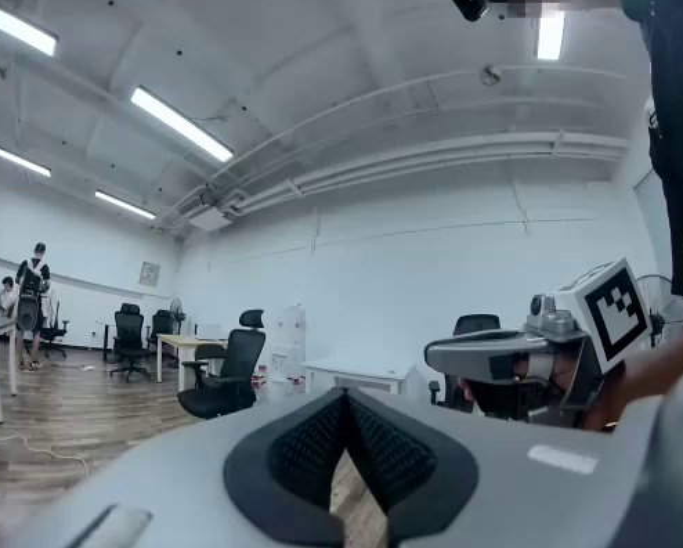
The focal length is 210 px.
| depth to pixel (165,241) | 4.3 m |
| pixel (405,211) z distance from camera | 2.3 m |
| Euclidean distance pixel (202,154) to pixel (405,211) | 2.9 m |
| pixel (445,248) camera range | 2.0 m |
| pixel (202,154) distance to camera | 2.5 m |
